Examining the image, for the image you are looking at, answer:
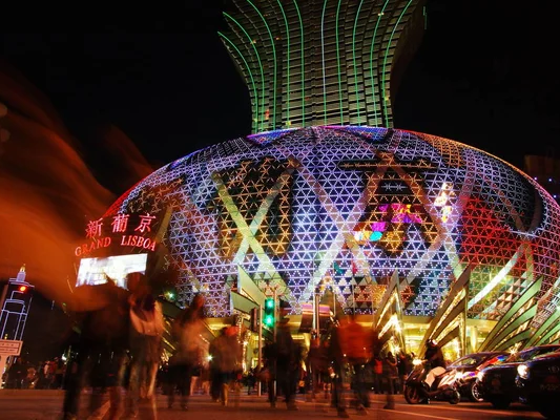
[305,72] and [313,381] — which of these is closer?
[313,381]

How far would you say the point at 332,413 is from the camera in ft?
32.3

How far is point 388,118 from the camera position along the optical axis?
63.0 metres

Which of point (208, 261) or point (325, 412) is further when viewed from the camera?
point (208, 261)

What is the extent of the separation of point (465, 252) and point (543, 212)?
13508 millimetres

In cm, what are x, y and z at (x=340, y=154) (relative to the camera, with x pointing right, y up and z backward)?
(625, 567, -4651)

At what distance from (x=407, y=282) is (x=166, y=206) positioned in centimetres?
2597

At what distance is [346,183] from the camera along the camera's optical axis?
44103 millimetres

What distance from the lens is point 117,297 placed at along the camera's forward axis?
22.4 ft

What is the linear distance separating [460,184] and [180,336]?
136 ft

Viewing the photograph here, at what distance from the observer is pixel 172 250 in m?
46.2

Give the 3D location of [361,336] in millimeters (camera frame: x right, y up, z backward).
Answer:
(1743, -2693, -9635)

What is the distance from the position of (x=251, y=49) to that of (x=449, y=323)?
173 feet

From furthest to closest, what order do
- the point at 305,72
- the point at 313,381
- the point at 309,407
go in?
1. the point at 305,72
2. the point at 313,381
3. the point at 309,407

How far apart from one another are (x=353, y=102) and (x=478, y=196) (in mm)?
25468

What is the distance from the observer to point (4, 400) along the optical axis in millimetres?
12088

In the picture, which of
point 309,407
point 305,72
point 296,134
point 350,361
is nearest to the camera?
point 350,361

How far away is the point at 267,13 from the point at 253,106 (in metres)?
15.7

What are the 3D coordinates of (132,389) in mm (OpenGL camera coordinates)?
(-2213, -2694, -6824)

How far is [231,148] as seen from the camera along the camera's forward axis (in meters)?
52.7

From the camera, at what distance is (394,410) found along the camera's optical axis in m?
10.8

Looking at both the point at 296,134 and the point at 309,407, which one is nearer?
the point at 309,407

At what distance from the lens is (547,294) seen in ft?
151
